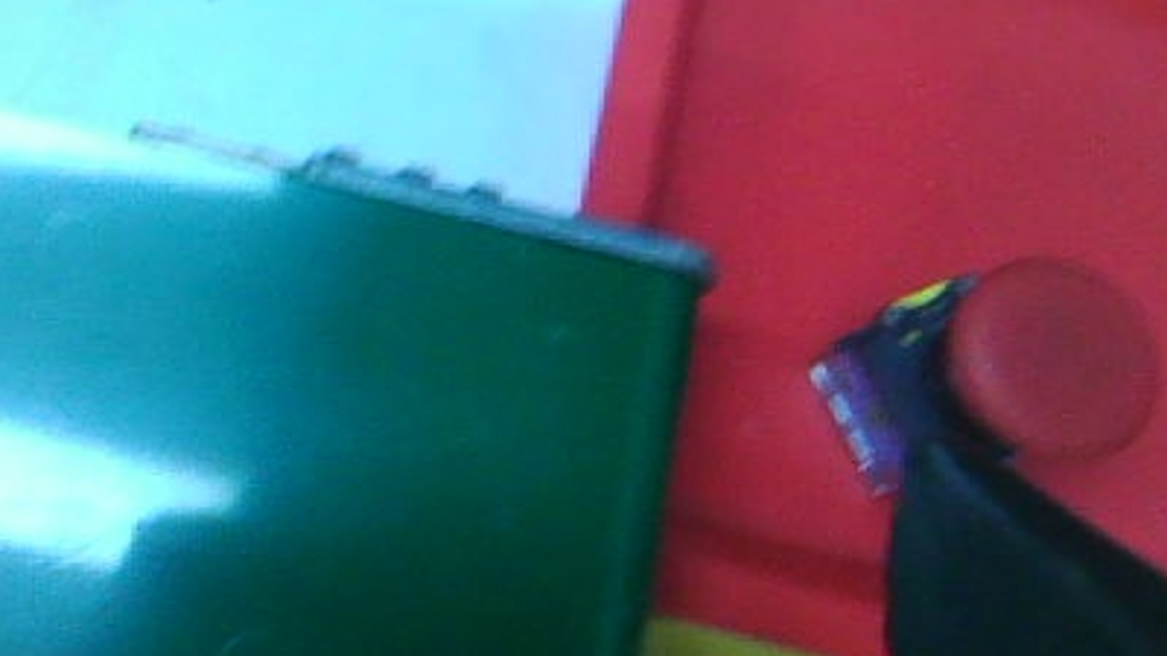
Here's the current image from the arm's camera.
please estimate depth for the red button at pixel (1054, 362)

Around 26.3 centimeters.

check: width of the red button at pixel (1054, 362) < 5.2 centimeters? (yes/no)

Yes.

